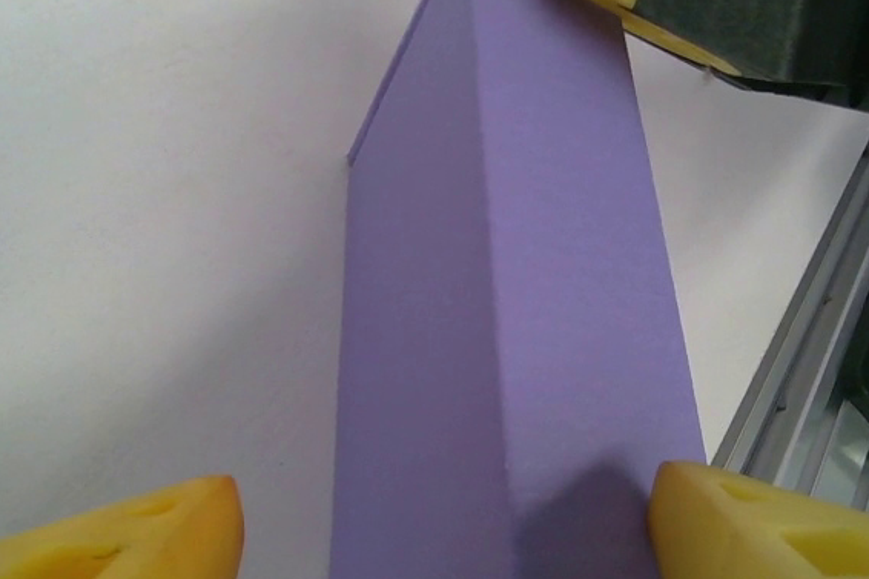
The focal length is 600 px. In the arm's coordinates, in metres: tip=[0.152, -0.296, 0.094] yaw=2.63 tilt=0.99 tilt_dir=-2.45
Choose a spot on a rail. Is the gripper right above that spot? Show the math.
Rail: pixel (820, 373)
Going straight down, the gripper lands at: (271, 527)
Offset right in the image: about 0.265 m
Offset up in the image: about 0.078 m
Image right, in the arm's axes = (cos(yaw), sin(yaw)) = (cos(2.63), sin(2.63)) = (-0.872, 0.490)
Image up, in the arm's axes = (-sin(yaw), cos(yaw)) = (-0.490, -0.872)
Move = offset right * image right + offset up * image up = 0.265 * (-0.872, 0.490) + 0.078 * (-0.490, -0.872) = (-0.269, 0.062) m
Target = tip + move = (0.152, -0.296) + (-0.269, 0.062) = (-0.117, -0.234) m
Distance to move = sqrt((-0.269)^2 + 0.062^2) = 0.276 m
Lined up (within 0.02 m)? 0.276 >= 0.02, so no
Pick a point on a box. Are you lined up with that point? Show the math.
Box: pixel (505, 343)
Going straight down, the gripper lands at: (271, 527)
Offset right in the image: about 0.008 m
Offset up in the image: about 0.025 m
Image right, in the arm's axes = (cos(yaw), sin(yaw)) = (cos(2.63), sin(2.63)) = (-0.872, 0.490)
Image up, in the arm's axes = (-sin(yaw), cos(yaw)) = (-0.490, -0.872)
Move = offset right * image right + offset up * image up = 0.008 * (-0.872, 0.490) + 0.025 * (-0.490, -0.872) = (-0.019, -0.018) m
Target = tip + move = (0.152, -0.296) + (-0.019, -0.018) = (0.133, -0.314) m
Distance to move = sqrt((-0.019)^2 + (-0.018)^2) = 0.026 m
Lined up (within 0.02 m)? 0.026 >= 0.02, so no
